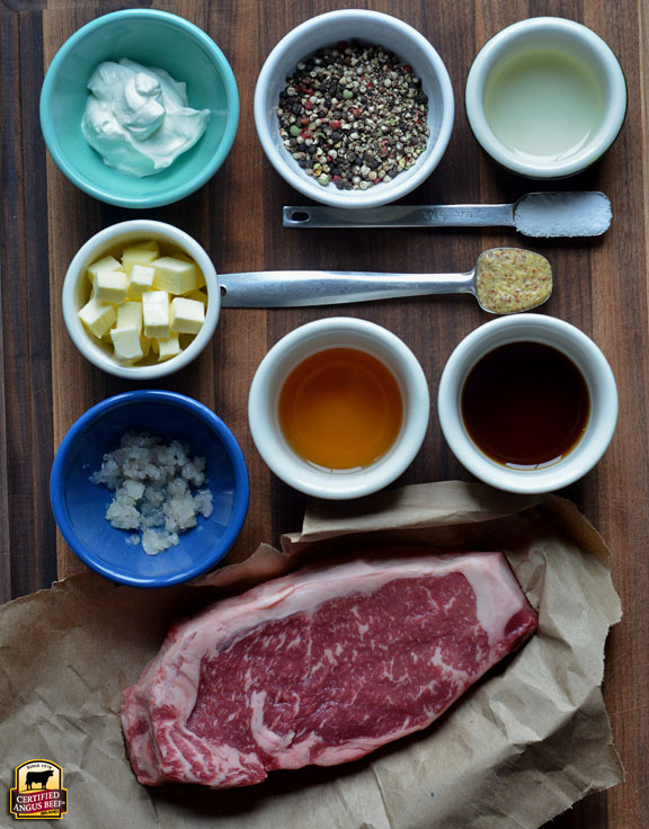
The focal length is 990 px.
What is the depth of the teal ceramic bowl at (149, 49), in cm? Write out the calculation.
Edges: (40, 109), (239, 109)
Physical size across the view ≈ 9.4 cm
Size in the image = 239 − 40 = 199 px
Depth = focal length × physical size / size in the image = 990 × 9.4 / 199 = 46.8 cm
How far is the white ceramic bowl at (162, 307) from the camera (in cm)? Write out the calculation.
Edges: (140, 220), (140, 380)
Physical size across the view ≈ 7.3 cm
Size in the image = 380 − 220 = 160 px
Depth = focal length × physical size / size in the image = 990 × 7.3 / 160 = 45.2 cm
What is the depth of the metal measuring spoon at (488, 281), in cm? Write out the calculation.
Edges: (218, 281), (553, 281)
Physical size across the view ≈ 16.2 cm
Size in the image = 553 − 218 = 335 px
Depth = focal length × physical size / size in the image = 990 × 16.2 / 335 = 47.9 cm
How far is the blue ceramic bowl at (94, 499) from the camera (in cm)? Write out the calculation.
Edges: (50, 488), (248, 488)
Physical size across the view ≈ 9.3 cm
Size in the image = 248 − 50 = 198 px
Depth = focal length × physical size / size in the image = 990 × 9.3 / 198 = 46.5 cm
